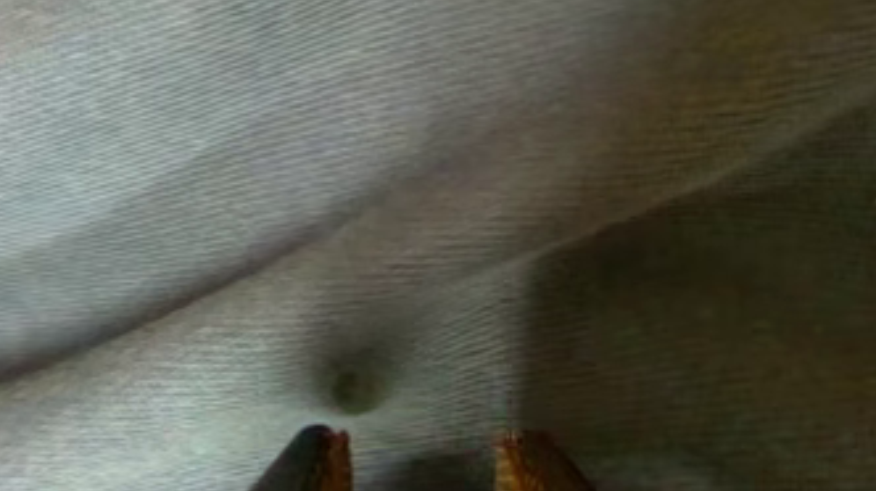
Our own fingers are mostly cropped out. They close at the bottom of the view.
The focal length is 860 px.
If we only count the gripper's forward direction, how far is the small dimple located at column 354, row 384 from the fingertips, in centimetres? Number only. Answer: 1.5
